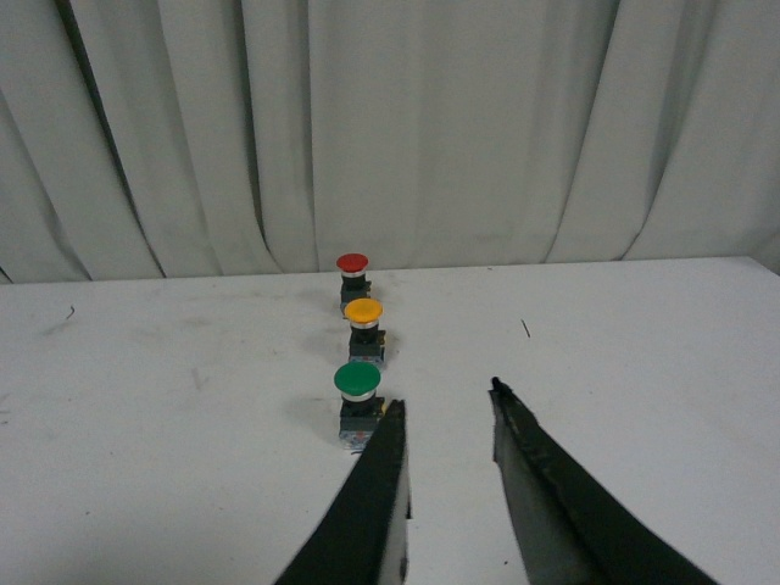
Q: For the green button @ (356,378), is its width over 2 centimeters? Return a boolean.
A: True
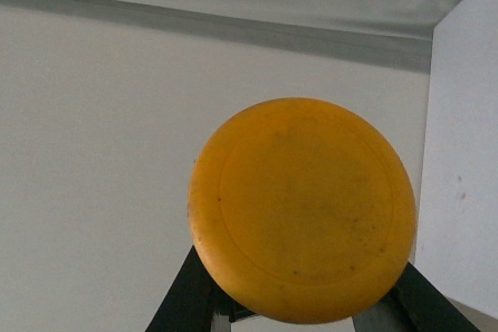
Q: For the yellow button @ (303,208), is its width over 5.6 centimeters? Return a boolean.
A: False
